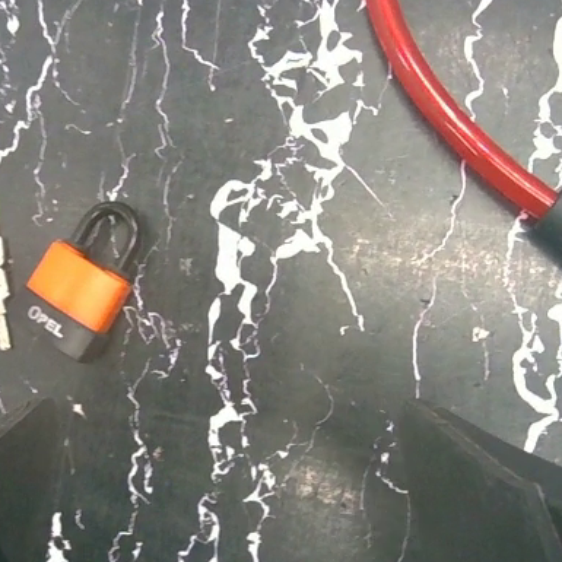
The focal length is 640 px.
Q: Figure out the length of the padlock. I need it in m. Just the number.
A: 0.073
